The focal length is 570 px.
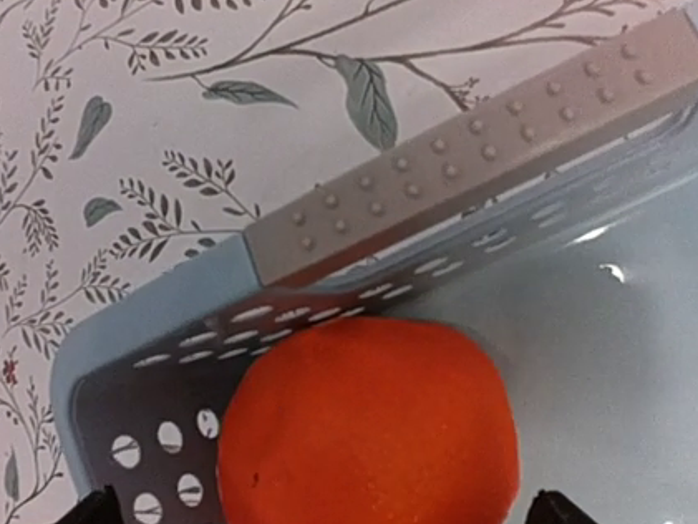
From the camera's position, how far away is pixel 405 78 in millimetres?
171

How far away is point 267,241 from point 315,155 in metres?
0.096

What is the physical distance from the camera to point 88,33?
0.752 feet

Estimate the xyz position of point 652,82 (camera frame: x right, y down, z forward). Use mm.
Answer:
(43, -25, 70)

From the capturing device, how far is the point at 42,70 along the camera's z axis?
0.794 feet

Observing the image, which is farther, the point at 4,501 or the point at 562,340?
the point at 4,501

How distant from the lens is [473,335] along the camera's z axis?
15.9 cm

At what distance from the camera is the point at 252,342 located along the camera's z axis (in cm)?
14.2

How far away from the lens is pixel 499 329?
156mm

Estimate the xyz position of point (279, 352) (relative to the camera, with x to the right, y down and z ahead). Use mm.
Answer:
(-16, 20, 126)

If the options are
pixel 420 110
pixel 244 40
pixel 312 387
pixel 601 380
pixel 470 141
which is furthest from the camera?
pixel 244 40

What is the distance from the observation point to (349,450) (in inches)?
4.19

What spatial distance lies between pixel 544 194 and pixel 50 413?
23.6cm

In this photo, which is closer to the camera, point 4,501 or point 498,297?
point 498,297

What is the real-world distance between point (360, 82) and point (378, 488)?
12.5cm

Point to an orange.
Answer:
(365, 468)

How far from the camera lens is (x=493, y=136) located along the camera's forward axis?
0.078 m

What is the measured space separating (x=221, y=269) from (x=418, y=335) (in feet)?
0.163
